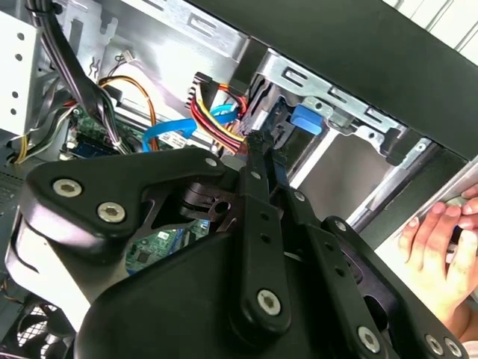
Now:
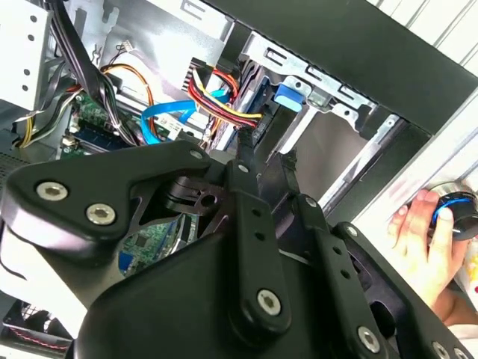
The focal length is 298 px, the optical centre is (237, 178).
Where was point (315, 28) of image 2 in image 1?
[341, 44]
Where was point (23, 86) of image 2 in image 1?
[11, 110]
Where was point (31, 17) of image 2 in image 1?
[19, 35]
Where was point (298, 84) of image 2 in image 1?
[318, 106]
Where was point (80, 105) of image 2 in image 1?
[78, 119]
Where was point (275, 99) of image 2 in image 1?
[292, 121]
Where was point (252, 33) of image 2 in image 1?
[268, 50]
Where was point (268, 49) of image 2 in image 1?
[286, 69]
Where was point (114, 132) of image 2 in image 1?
[114, 147]
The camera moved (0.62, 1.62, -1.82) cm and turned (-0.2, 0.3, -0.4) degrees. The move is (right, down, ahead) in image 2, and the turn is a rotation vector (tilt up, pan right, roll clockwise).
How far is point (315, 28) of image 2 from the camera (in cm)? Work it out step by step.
Match in image 1: (341, 44)
Lens distortion: small
Corrected for the turn = (341, 44) rotated by (0.2, -0.3, 0.4) degrees = (340, 44)
Parallax in x = 340 - 315 = 25 px
Pixels from centre = 340 - 237 = 103 px
Depth = (focal length · move right - pixels from centre · move ahead) / parallax = (298 · 0.62 - 103 · (-1.82)) / 25 = (184.76 - (-187.46)) / 25 = 372.22 / 25 = 14.9 cm
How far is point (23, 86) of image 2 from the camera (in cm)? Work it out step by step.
Match in image 1: (11, 110)
Lens distortion: small
Corrected for the turn = (11, 110) rotated by (0.2, -0.3, 0.4) degrees = (9, 107)
Parallax in y = 107 - 86 = 21 px
Pixels from centre = 107 - 178 = -71 px
Depth = (focal length · move down - pixels from centre · move ahead) / parallax = (298 · 1.62 - (-71) · (-1.82)) / 21 = (482.76 - 129.22) / 21 = 353.54 / 21 = 16.8 cm
